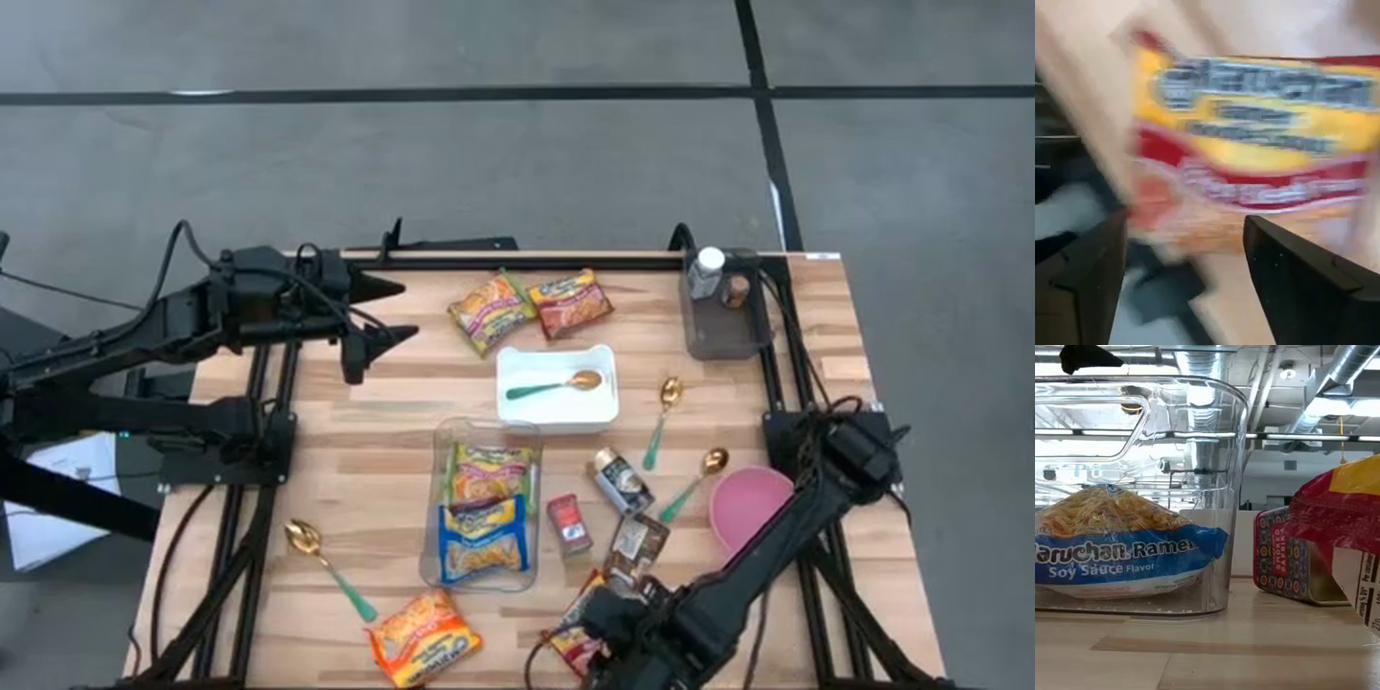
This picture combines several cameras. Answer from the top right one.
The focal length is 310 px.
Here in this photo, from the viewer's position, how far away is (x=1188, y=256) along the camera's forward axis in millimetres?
200

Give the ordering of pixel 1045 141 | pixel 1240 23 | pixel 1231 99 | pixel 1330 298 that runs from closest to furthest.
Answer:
pixel 1330 298, pixel 1231 99, pixel 1045 141, pixel 1240 23

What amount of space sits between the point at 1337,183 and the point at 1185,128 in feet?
0.227

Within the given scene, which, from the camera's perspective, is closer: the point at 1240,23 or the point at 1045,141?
the point at 1045,141

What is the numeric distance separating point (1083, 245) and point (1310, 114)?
4.19 inches

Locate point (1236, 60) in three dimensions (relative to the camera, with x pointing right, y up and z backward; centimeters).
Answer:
(1.2, 4.9, -14.0)

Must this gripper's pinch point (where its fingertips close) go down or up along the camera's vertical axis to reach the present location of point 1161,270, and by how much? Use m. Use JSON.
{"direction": "down", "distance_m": 0.045}

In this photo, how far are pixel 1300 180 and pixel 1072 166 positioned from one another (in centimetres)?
14.5

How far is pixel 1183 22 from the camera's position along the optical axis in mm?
187

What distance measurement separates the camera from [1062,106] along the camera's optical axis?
0.647 feet

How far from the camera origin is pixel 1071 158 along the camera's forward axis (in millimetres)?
196

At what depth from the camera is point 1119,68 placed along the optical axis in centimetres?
19.5

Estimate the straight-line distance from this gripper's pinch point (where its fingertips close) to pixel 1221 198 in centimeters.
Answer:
4.1

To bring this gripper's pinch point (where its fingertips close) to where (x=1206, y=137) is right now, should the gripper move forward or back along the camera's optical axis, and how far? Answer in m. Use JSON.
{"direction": "forward", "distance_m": 0.035}

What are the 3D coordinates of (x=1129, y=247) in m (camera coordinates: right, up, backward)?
(-0.052, -0.050, -0.203)

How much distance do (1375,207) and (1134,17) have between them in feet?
0.587

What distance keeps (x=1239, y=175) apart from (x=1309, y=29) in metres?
0.096

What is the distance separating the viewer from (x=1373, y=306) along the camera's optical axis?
56mm

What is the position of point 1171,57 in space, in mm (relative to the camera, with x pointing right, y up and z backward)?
(-16, 52, -139)

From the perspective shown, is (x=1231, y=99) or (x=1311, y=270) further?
(x=1231, y=99)

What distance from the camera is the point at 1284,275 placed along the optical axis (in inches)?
3.23

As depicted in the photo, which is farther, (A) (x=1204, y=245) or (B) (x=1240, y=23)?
(B) (x=1240, y=23)

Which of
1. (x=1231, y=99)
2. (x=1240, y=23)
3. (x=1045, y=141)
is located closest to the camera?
(x=1231, y=99)

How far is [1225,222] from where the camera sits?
5.94 inches

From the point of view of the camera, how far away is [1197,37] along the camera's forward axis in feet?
0.613

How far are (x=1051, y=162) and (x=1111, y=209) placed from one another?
50 millimetres

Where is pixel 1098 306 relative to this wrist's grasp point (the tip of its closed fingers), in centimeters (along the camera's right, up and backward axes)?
(-1.9, -1.3, 3.9)
